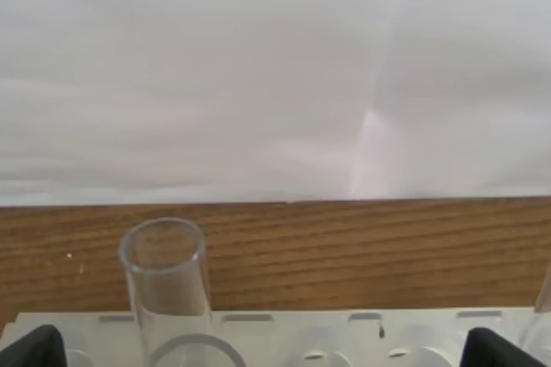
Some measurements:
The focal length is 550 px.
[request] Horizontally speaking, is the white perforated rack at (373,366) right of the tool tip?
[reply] Yes
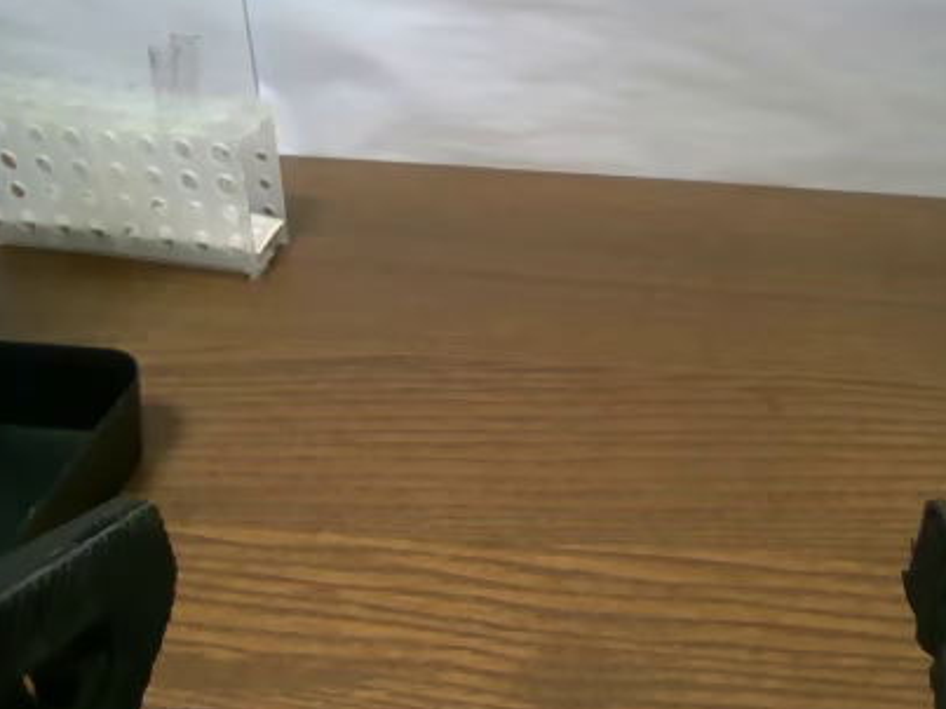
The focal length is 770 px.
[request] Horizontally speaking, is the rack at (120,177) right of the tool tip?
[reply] No
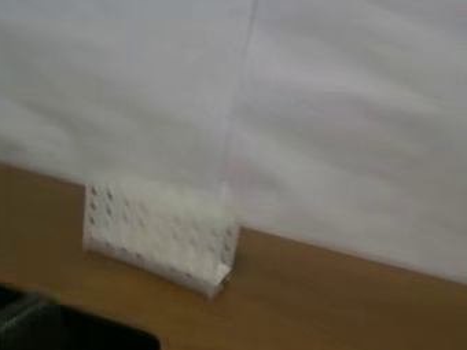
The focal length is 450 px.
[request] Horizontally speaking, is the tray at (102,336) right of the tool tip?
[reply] No
